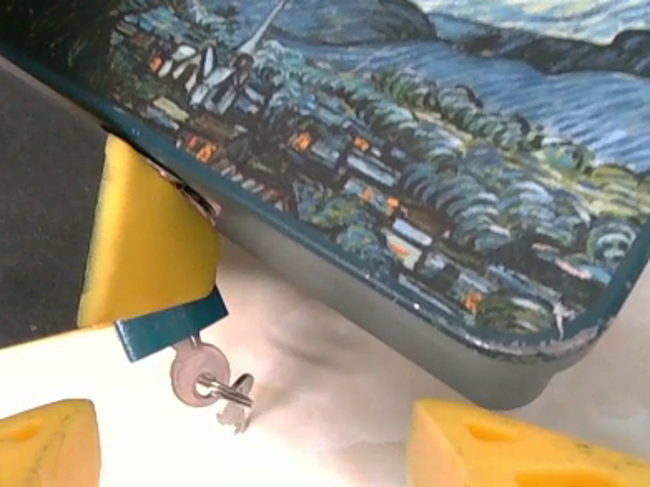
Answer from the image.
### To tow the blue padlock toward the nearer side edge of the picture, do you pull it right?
No.

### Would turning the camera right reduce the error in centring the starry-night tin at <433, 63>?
Yes.

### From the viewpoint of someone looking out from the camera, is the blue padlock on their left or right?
Left.

